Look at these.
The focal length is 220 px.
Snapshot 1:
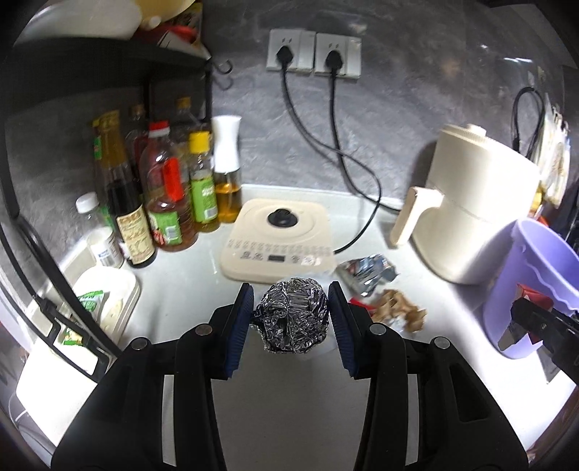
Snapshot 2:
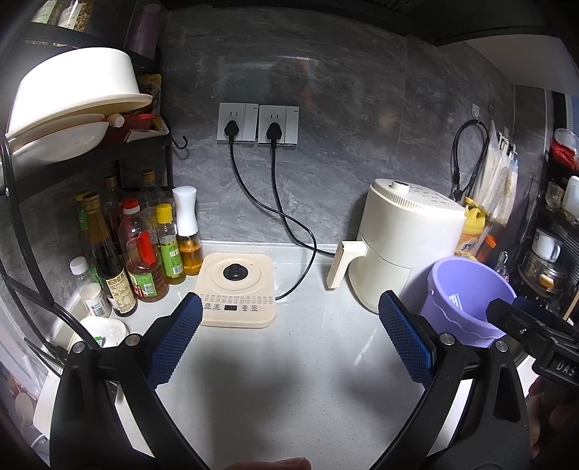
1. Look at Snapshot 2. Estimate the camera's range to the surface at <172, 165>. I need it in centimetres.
Somewhere near 45.5 cm.
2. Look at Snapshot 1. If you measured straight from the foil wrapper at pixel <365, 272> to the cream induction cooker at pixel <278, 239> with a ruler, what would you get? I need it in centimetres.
Around 14.7 cm, point to point.
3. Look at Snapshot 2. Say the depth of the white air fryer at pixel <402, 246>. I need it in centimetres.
35.7 cm or so.
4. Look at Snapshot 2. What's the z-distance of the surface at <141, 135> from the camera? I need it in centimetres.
Its depth is about 27.4 cm.
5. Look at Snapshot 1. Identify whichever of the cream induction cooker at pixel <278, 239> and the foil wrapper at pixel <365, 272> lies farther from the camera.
The cream induction cooker lies farther out.
